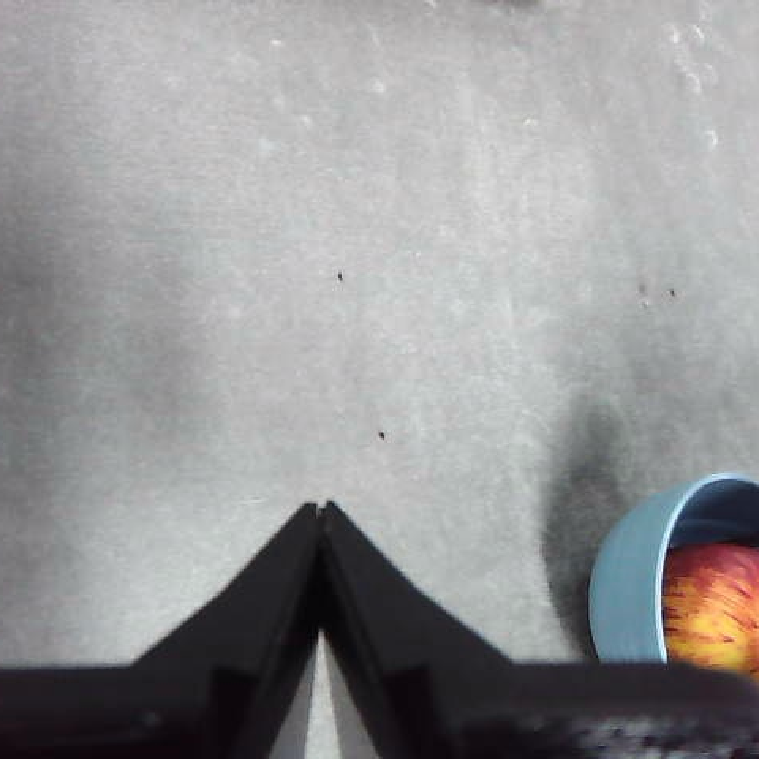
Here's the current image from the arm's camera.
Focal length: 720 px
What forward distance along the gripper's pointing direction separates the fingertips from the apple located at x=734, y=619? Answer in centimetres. 12.0 cm
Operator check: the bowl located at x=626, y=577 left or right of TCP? right
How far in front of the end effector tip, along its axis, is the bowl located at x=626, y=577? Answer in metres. 0.134 m
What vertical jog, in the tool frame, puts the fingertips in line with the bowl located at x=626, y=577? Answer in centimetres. down: 10.2 cm
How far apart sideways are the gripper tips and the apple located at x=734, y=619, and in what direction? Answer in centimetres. right: 15.7 cm
